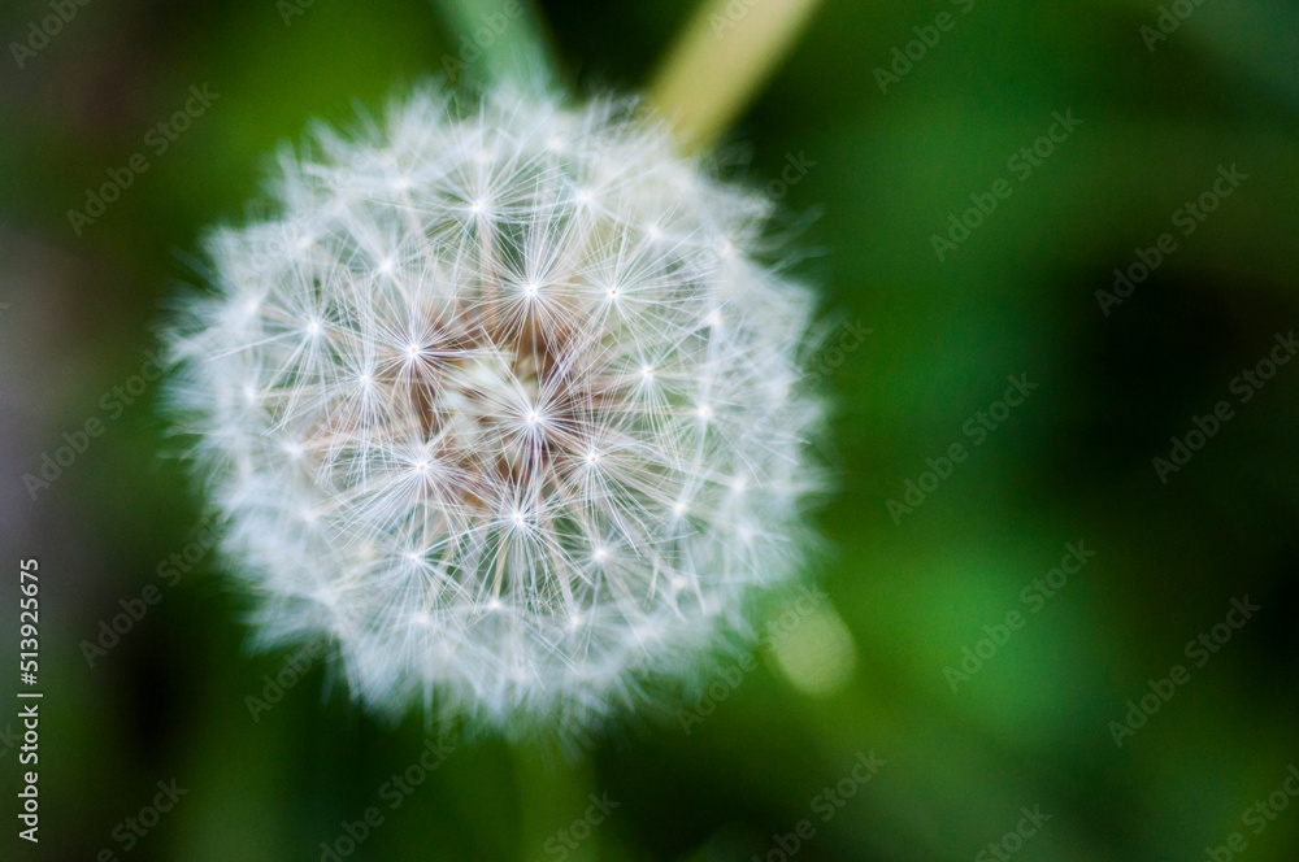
**Quick one: depth of the dandelion seed at pixel 500,409?**
56 millimetres.

**Checking: how far is the spot at 338,409 from my camera right now?**
58 millimetres.

**At what distance from the camera does the spot at 880,149 appear?**
72 millimetres.

**What depth does the camera see the spot at 1095,421 at?**
74 millimetres.

**For the log: distance between the dandelion seed at pixel 500,409 and the spot at 880,149?**
39 millimetres.

